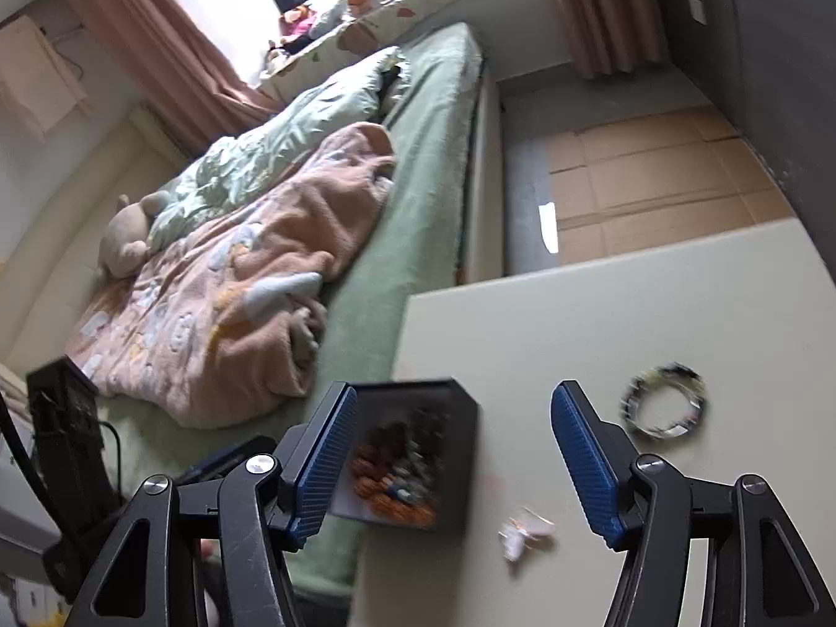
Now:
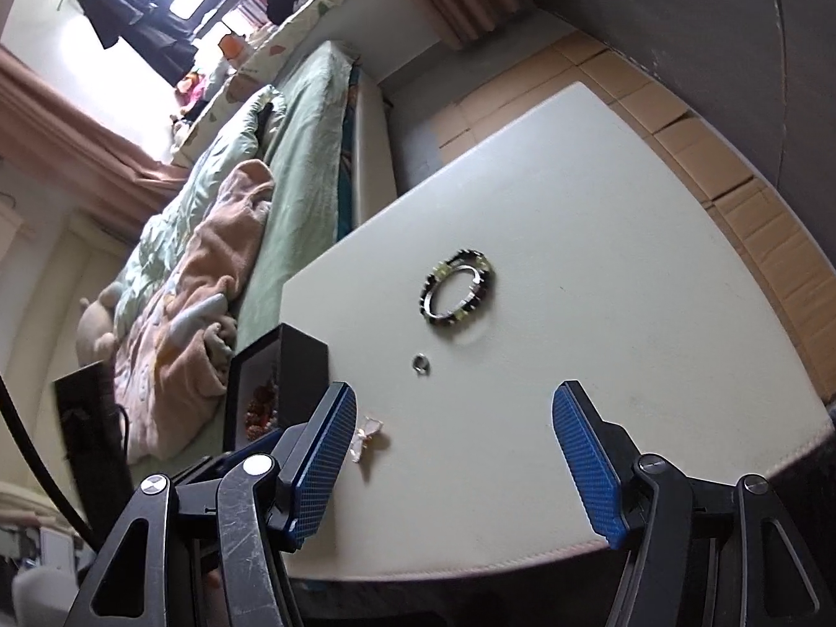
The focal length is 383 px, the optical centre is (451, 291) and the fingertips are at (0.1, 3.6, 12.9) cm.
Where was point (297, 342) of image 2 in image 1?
[461, 402]
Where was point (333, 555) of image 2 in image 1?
out of view
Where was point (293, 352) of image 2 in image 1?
[456, 415]
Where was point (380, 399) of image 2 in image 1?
[547, 494]
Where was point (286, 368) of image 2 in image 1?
[450, 436]
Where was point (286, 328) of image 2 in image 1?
[456, 385]
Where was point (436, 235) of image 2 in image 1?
[632, 325]
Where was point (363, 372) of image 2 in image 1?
[529, 456]
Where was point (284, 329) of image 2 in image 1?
[454, 385]
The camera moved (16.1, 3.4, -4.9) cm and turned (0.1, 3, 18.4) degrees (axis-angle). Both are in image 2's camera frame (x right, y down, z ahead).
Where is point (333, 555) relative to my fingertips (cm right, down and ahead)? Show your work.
Match in image 1: out of view, so can't triangulate
Estimated depth ≈ 24.6 cm
Right of the camera ≈ -9.6 cm
Down from the camera ≈ 21.5 cm
From the fingertips = (right, down, depth) - fingertips = (-9.6, 21.5, 24.6) - (0.1, 3.6, 12.9) = (-9.7, 17.9, 11.7) cm
If I closed now, would that point be between the fingertips? no
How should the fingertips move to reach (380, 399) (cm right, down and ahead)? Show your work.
Match in image 1: (547, 494)
Lens distortion: too large to triangulate
Estimated depth ≈ 29.7 cm
Right of the camera ≈ -5.8 cm
Down from the camera ≈ 8.8 cm
From the fingertips = (right, down, depth) - fingertips = (-5.8, 8.8, 29.7) - (0.1, 3.6, 12.9) = (-5.9, 5.2, 16.8) cm
If I closed now, would that point be between the fingertips? no
